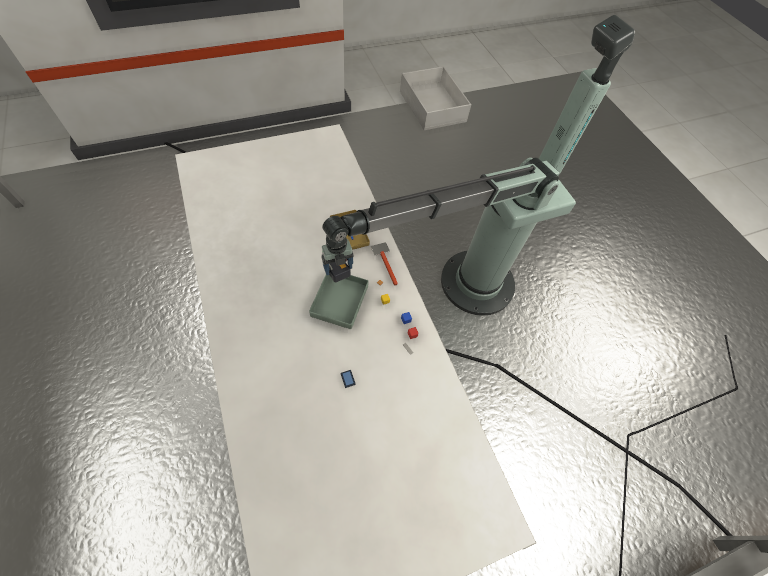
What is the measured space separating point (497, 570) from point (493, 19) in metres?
4.785

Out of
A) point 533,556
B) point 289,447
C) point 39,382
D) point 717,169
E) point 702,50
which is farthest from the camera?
point 702,50

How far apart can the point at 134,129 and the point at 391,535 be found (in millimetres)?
3185

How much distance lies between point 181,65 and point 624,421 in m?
3.531

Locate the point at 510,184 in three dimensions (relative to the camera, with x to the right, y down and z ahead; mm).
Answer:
(511, -418, 1705)

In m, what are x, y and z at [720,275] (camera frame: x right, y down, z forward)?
(2.332, -0.087, 2.926)

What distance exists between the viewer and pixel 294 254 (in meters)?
1.857

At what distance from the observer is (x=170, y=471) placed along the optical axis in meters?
2.076

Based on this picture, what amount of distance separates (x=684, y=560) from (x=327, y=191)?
247.2 centimetres

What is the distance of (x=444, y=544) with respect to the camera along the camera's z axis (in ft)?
4.369

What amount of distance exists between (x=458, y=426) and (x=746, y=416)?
2.028 m

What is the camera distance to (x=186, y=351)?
2.394 m

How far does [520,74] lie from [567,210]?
8.594 ft

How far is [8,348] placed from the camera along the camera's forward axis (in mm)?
2335

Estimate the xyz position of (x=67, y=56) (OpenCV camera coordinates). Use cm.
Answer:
(-191.6, -140.1, 255.6)

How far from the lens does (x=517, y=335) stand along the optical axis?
8.479 feet

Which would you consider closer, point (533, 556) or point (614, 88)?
point (533, 556)

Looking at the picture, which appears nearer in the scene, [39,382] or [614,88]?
[39,382]

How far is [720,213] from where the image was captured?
127.31 inches

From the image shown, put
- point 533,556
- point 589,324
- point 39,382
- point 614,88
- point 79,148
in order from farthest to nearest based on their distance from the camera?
point 614,88 > point 79,148 > point 589,324 > point 39,382 > point 533,556

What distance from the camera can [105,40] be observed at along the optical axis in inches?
100.66

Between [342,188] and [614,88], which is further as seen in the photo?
[614,88]

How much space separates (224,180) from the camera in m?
2.052
